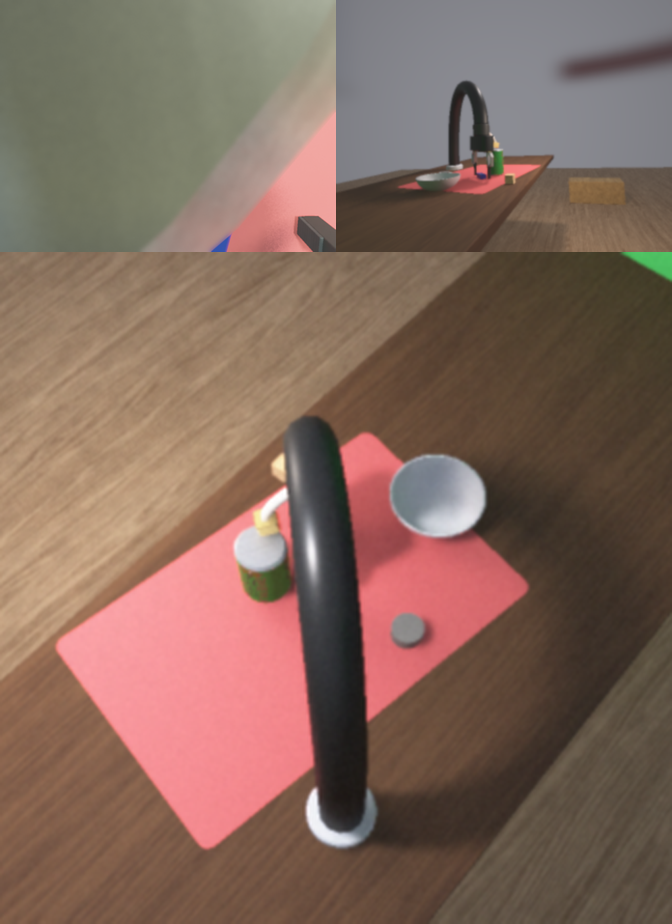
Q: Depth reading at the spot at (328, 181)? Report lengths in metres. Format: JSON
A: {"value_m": 0.124}
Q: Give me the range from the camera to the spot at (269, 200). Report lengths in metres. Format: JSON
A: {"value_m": 0.125}
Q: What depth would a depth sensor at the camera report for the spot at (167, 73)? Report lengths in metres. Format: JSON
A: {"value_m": 0.006}
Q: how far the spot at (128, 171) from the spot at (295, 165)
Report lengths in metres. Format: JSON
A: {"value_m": 0.132}
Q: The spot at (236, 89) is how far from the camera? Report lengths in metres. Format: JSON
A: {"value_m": 0.006}
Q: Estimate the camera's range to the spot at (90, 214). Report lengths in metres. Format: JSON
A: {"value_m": 0.007}
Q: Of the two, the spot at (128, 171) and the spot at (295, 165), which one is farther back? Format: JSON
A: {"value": "spot at (295, 165)"}
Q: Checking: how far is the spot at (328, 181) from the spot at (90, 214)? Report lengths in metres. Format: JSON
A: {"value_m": 0.143}
